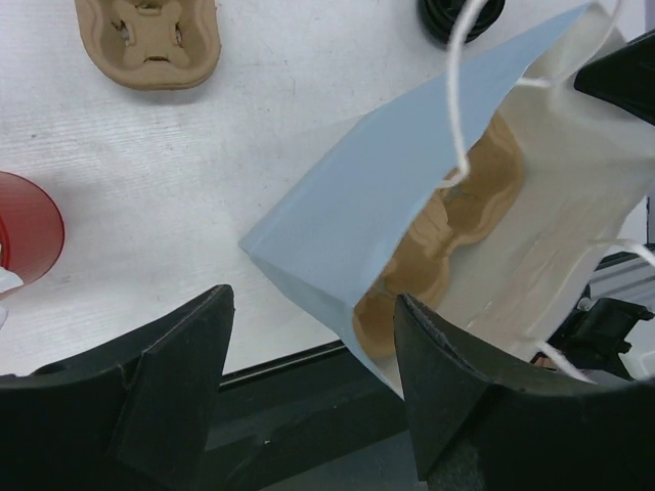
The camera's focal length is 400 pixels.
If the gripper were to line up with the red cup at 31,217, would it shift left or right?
left
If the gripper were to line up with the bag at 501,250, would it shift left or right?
right
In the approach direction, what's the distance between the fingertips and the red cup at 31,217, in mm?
118
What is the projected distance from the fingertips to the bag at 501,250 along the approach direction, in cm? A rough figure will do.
12
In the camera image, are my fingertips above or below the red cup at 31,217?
below
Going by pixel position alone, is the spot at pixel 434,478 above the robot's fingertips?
no
